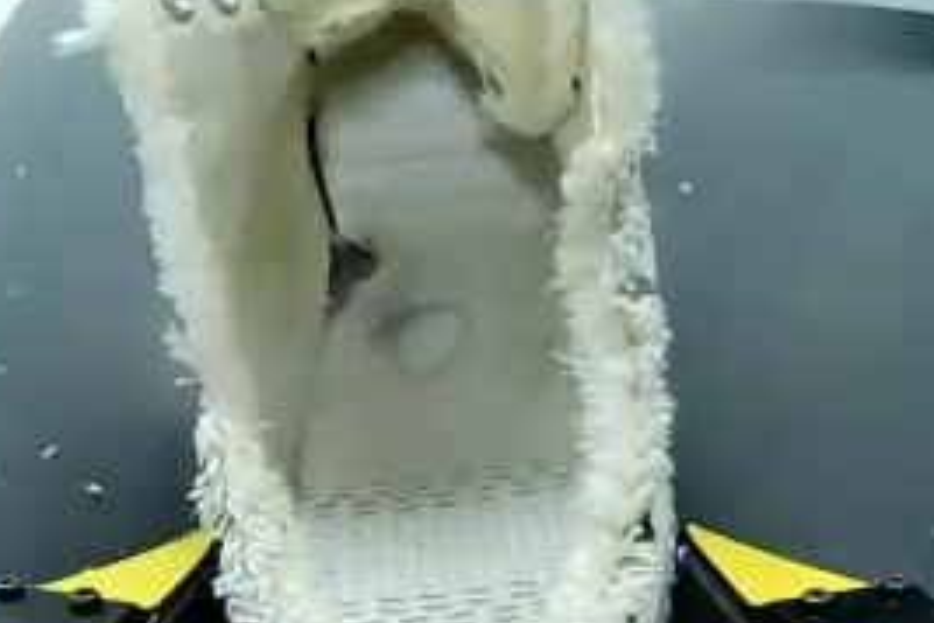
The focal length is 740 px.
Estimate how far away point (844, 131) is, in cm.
25.9
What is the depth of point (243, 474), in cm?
9.6
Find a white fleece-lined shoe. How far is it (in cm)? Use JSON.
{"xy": [351, 8], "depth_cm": 14.4}
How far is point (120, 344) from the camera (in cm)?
17.4
